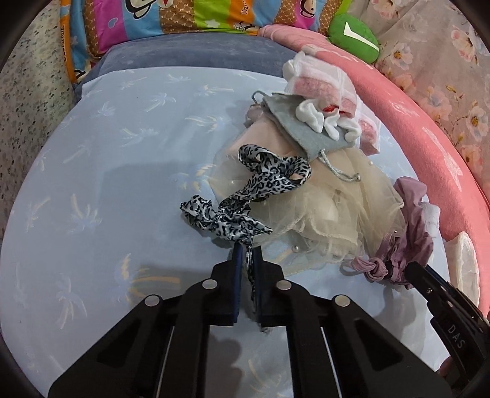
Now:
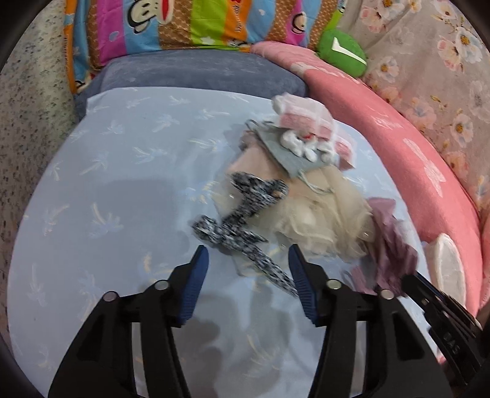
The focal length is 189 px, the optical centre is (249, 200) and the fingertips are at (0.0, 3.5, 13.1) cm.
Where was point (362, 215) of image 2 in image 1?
[393, 209]
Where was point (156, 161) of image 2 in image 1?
[144, 143]
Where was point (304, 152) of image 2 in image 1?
[325, 127]
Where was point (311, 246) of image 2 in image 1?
[332, 249]
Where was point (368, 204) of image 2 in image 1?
[399, 195]
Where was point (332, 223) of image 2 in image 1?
[357, 220]
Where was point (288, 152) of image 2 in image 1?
[305, 126]
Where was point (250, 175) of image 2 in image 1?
[262, 148]
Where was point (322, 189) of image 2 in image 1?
[347, 176]
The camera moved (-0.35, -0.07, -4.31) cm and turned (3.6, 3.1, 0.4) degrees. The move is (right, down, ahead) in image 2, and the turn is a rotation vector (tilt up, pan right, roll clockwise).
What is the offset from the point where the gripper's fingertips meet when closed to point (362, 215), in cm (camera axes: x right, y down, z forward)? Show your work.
Same point in image 1: (393, 209)
Lens distortion: too large to triangulate
Depth ≈ 18.9 cm
Right of the camera ≈ 13.1 cm
Down from the camera ≈ 1.7 cm
From the fingertips = (right, down, depth) - fingertips = (13.1, 1.7, 18.9) - (0.0, 3.5, 13.1) = (13.1, -1.8, 5.8) cm
Between the fingers? no
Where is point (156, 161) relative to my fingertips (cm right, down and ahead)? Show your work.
Same point in image 1: (144, 143)
Lens distortion: too large to triangulate
Depth ≈ 20.9 cm
Right of the camera ≈ -11.5 cm
Down from the camera ≈ -4.8 cm
From the fingertips = (right, down, depth) - fingertips = (-11.5, -4.8, 20.9) - (0.0, 3.5, 13.1) = (-11.5, -8.3, 7.8) cm
Between the fingers? no
